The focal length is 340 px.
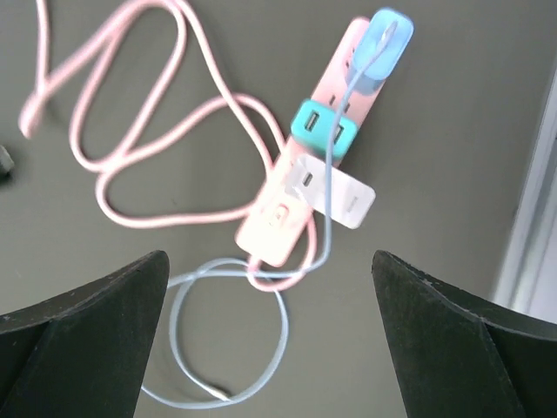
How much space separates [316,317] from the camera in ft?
1.03

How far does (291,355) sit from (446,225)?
0.604 ft

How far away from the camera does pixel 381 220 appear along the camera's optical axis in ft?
0.98

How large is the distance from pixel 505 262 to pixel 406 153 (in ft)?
0.41

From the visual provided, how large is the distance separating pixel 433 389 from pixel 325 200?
13.3 cm

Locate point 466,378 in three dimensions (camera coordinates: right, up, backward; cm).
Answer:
(4.4, -3.9, -7.9)

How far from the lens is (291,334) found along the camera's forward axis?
320 millimetres

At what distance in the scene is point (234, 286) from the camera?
32.2cm

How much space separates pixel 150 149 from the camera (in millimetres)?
315

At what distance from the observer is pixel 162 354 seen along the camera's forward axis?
34.1 centimetres

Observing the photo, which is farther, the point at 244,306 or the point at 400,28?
the point at 244,306

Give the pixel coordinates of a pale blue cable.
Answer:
(284, 335)

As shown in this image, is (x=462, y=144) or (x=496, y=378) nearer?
(x=496, y=378)

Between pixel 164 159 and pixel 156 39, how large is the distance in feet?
0.36

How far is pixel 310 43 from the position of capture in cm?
29.0

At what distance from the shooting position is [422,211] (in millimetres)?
293

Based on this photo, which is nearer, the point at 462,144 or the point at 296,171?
the point at 296,171

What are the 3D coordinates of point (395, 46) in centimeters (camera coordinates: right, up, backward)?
(7.5, 10.5, -21.5)
